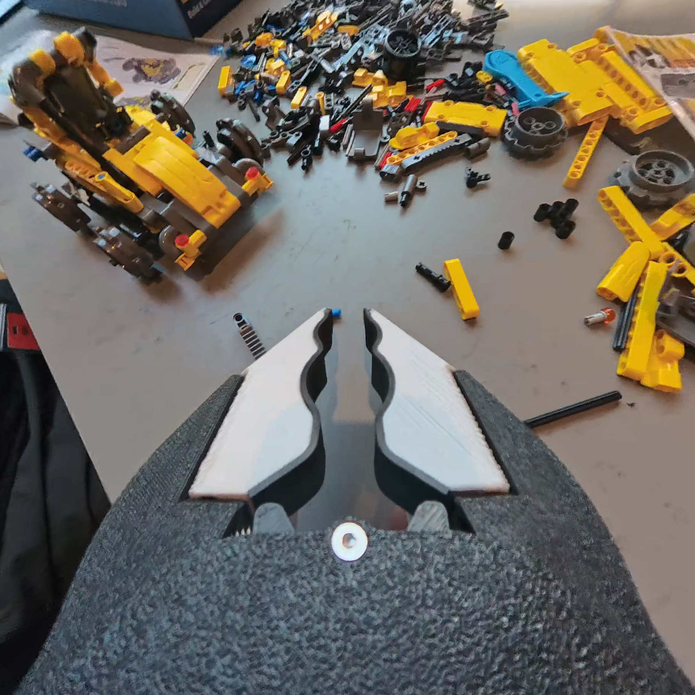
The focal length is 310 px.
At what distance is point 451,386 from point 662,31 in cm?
38.7

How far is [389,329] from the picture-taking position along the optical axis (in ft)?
0.390

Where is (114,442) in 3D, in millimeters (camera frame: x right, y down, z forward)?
(-130, 53, 175)

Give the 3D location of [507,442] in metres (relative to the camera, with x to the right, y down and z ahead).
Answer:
(0.039, 0.023, 0.074)

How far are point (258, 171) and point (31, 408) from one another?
293 millimetres

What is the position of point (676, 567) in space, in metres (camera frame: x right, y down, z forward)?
(0.131, 0.087, 0.122)

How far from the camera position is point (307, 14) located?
0.323 metres

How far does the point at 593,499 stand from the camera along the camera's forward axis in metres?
0.134

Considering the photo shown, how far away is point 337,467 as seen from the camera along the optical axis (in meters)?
0.154

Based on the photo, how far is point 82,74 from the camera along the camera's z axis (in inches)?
7.15

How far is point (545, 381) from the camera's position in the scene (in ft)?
0.512

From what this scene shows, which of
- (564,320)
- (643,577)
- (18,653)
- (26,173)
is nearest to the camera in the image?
(643,577)

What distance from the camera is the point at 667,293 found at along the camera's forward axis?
0.147 m

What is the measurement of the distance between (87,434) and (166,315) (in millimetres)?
81

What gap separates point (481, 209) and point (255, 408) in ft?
0.650

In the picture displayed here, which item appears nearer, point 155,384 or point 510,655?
point 510,655

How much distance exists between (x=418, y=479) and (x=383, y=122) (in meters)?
0.278

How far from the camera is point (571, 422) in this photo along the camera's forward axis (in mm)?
147

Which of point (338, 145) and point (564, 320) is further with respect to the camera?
point (338, 145)

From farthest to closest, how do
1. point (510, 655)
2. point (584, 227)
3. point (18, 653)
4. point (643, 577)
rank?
point (18, 653) > point (584, 227) > point (643, 577) > point (510, 655)

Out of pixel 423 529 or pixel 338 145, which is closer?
pixel 423 529

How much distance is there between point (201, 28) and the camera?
1.129 ft

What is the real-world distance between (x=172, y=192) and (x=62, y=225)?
140 mm
